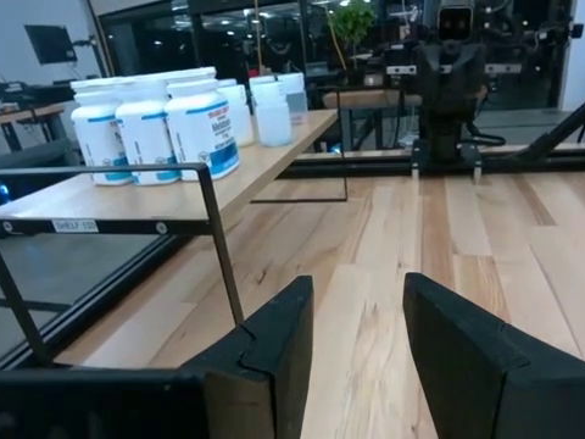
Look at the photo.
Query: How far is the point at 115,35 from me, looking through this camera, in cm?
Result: Roughly 422.4 cm.
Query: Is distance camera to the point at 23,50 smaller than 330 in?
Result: Yes.
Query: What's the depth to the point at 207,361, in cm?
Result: Roughly 6.1 cm.
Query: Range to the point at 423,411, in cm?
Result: Roughly 26.3 cm.
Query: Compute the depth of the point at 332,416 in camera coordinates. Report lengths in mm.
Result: Roughly 272 mm.
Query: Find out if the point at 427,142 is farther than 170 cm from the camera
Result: No.
